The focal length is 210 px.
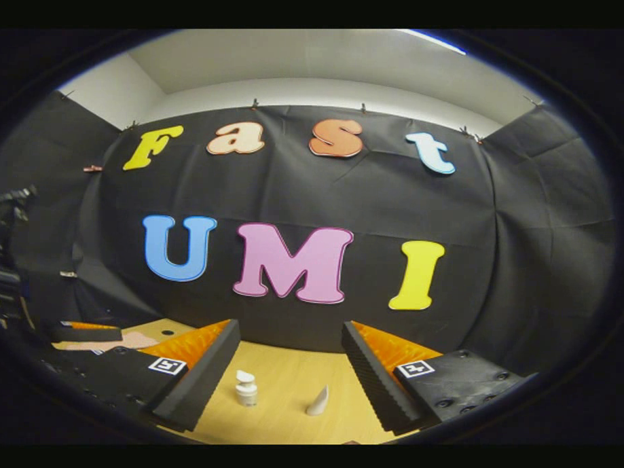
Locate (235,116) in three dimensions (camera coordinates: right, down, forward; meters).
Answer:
(-0.305, -0.596, 0.695)

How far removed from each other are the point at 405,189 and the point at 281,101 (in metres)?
0.685

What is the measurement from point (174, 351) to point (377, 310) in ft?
2.117

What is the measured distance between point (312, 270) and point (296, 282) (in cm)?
6.8

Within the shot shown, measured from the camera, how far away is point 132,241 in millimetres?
574

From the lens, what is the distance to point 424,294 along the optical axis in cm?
60.0

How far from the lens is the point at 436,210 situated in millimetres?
620

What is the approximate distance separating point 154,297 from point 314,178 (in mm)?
854

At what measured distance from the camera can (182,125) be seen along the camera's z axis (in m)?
0.629

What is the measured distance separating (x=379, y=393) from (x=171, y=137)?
1008 millimetres

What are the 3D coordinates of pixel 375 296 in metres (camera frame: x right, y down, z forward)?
(0.210, 0.220, 0.609)

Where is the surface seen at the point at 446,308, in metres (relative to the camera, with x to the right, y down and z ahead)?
(0.525, 0.293, 0.592)

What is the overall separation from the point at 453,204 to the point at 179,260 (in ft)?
3.494

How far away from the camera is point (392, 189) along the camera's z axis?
0.632 metres

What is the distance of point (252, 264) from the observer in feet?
2.049

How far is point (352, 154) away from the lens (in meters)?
0.652

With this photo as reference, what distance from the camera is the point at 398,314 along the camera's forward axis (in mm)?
602

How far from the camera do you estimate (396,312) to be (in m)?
0.602
